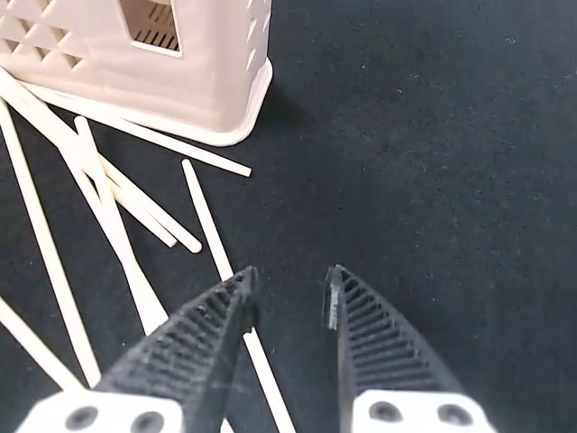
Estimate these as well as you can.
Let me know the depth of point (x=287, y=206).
201 mm
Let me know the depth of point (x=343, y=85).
232 mm
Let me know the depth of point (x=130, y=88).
199 mm
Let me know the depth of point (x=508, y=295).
190 mm
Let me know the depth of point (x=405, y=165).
214 mm
